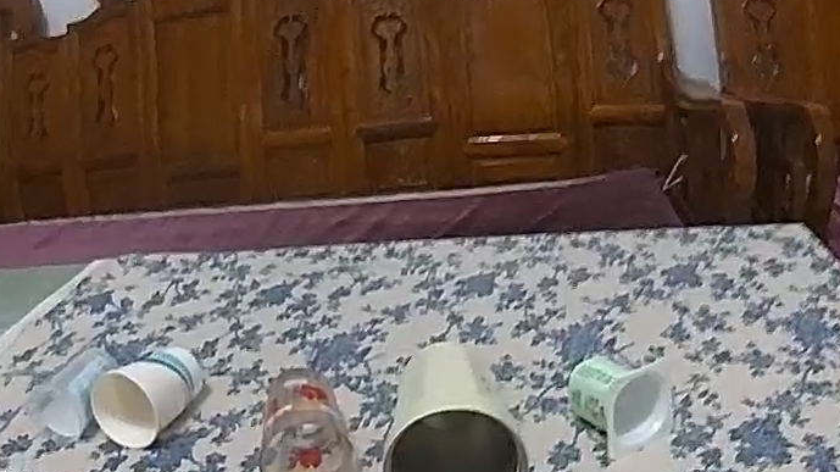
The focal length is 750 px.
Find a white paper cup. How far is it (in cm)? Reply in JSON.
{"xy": [157, 388], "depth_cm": 59.8}
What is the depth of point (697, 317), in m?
0.68
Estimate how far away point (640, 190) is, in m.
1.36
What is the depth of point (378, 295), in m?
0.84
